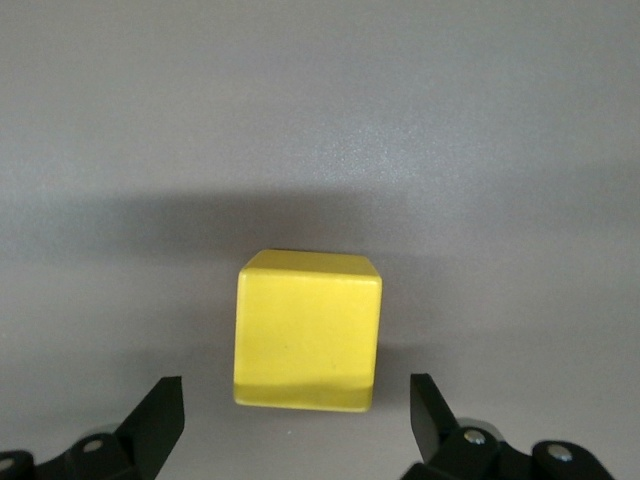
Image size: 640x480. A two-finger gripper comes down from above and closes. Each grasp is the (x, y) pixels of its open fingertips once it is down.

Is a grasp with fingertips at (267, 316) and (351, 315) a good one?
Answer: No

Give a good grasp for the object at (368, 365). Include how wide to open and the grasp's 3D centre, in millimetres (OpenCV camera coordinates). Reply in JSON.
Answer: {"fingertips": [[224, 310], [393, 320]], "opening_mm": 72, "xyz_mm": [-6, 31, 163]}

